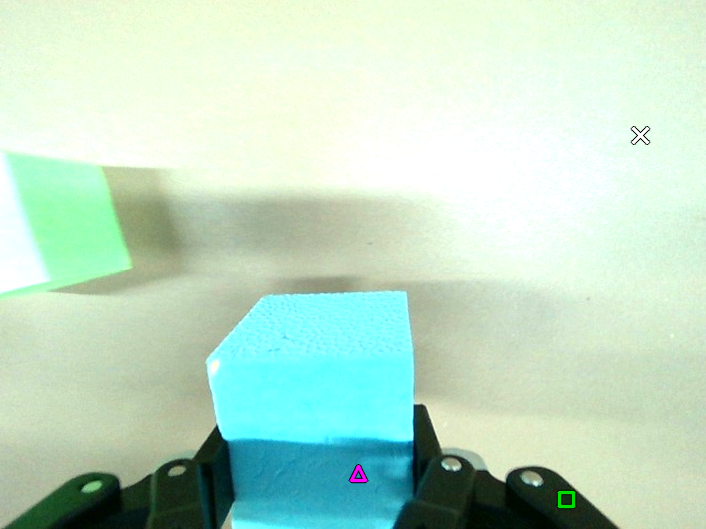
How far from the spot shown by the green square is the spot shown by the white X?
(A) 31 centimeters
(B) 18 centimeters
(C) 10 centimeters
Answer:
(B)
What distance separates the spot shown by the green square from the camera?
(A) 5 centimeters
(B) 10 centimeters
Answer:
(B)
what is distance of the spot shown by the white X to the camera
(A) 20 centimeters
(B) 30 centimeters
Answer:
(A)
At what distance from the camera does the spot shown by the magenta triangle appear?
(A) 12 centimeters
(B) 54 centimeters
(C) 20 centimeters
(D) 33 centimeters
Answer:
(A)
